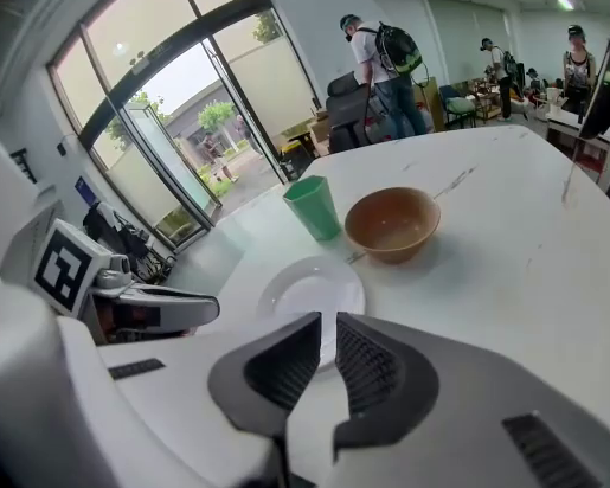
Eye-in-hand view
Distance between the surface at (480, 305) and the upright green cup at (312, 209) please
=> About 9 in
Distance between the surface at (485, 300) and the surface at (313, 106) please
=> About 113 in
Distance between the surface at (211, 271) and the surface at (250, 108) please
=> About 86 in
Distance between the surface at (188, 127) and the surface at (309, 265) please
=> About 133 in
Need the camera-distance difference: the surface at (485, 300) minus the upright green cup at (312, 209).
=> About -5 in
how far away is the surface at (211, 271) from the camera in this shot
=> About 81 in
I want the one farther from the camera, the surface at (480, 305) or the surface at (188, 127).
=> The surface at (188, 127)
